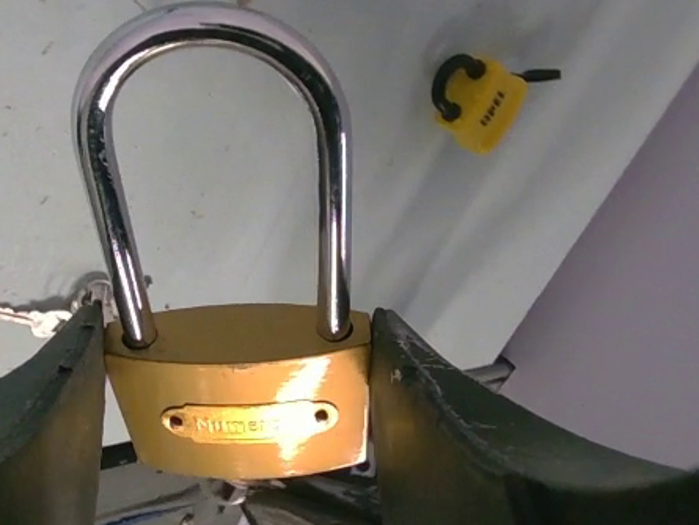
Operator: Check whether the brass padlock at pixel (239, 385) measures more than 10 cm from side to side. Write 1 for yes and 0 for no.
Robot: 0
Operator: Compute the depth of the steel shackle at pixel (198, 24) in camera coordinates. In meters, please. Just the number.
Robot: 0.099
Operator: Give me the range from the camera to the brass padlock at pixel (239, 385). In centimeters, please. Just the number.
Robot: 13.6
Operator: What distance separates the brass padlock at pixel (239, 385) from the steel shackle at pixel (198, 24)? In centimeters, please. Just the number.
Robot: 7.1
